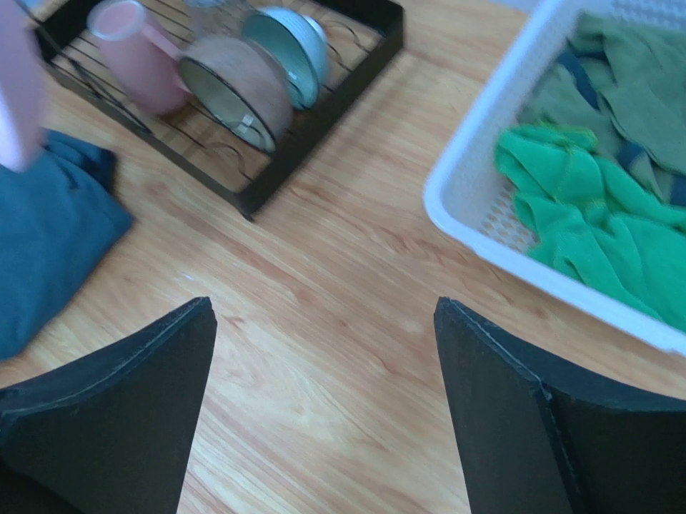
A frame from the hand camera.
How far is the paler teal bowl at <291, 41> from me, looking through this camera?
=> 46.0 cm.
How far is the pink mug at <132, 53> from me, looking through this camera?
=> 47.1 cm.
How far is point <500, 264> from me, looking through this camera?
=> 34.6 cm.
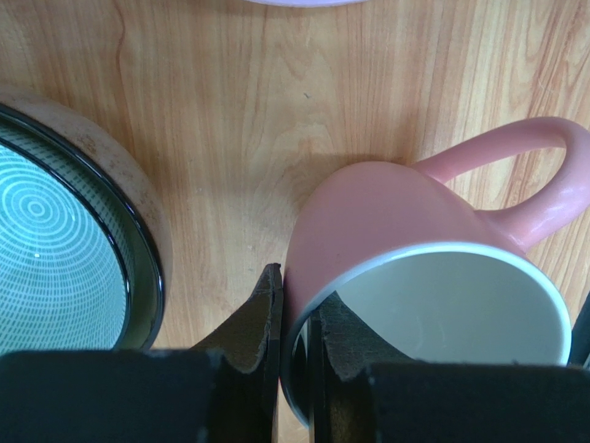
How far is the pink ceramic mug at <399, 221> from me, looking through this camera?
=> 10.2 cm.
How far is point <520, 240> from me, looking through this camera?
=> 10.8 cm.
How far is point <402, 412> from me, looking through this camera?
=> 3.1 cm.
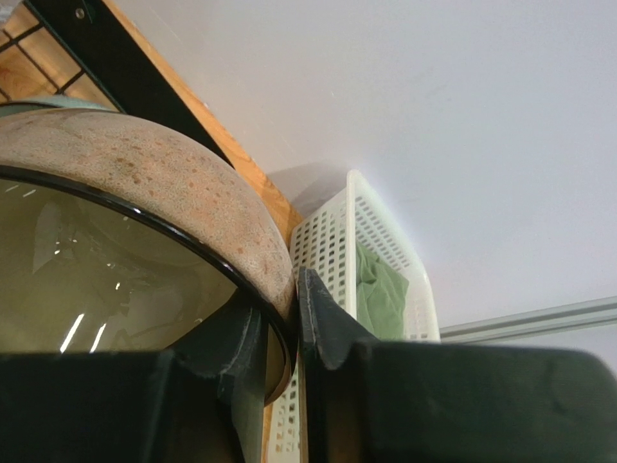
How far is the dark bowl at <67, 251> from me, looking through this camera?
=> 16.3 cm.
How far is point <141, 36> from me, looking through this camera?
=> 38.4 cm.
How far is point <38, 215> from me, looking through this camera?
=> 15.1 cm.
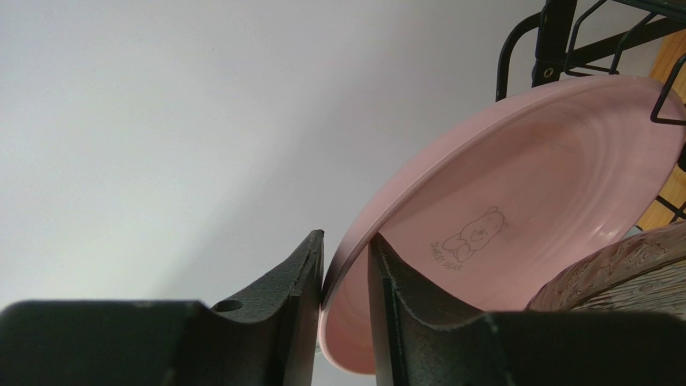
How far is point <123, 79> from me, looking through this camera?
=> 25.3 cm.
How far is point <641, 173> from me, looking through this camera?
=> 17.9 cm.
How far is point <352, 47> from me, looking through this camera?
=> 28.0 cm.
